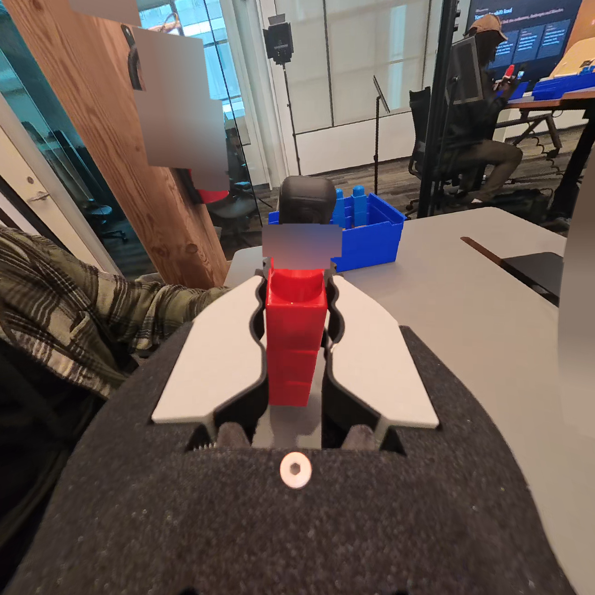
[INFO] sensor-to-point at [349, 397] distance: 7 centimetres
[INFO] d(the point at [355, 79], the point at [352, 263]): 511 centimetres
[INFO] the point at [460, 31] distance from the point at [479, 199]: 248 centimetres
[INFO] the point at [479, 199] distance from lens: 223 centimetres
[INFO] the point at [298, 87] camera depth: 414 centimetres
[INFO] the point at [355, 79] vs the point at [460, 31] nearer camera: the point at [460, 31]
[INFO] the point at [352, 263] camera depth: 55 centimetres
